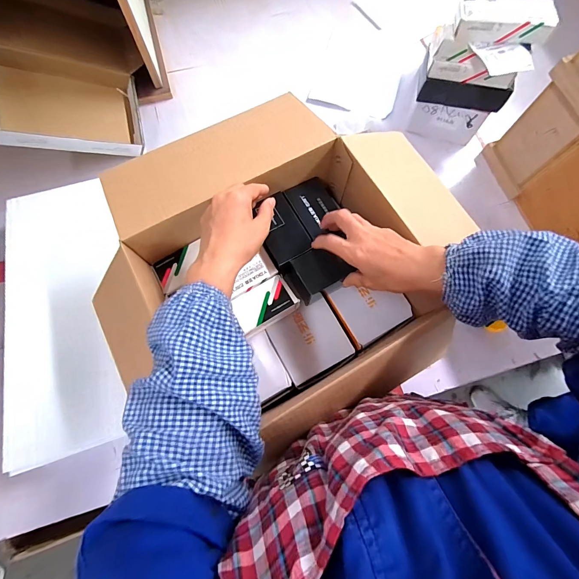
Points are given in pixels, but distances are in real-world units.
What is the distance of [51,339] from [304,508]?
0.526 m

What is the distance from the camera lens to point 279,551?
0.199m

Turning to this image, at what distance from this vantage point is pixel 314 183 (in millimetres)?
463

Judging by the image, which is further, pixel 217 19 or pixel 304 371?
pixel 217 19

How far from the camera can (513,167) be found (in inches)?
26.16

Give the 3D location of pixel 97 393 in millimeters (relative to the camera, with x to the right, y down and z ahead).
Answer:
(-335, 178, 555)

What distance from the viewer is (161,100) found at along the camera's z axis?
0.739 metres

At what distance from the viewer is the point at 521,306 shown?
0.940 ft

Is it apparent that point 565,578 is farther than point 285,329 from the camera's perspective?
No

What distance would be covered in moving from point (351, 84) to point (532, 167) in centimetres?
46.6

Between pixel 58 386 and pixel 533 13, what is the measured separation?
3.244 feet

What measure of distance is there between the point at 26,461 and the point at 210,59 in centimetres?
94.6

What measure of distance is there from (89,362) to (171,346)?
0.394 m

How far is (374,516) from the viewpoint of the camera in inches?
7.78

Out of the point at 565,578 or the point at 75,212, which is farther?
the point at 75,212

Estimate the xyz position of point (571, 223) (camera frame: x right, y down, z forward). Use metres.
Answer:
(0.537, -0.127, 0.591)

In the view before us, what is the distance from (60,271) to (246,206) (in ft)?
1.394

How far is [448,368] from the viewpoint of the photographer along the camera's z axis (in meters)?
0.596

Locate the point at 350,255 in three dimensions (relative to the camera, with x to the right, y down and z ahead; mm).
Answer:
(70, -40, 358)

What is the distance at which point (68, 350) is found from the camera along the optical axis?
0.532m

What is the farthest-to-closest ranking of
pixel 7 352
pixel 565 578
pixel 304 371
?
pixel 7 352 → pixel 304 371 → pixel 565 578

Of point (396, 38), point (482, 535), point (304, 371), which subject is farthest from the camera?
point (396, 38)

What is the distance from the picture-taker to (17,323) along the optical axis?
542 millimetres
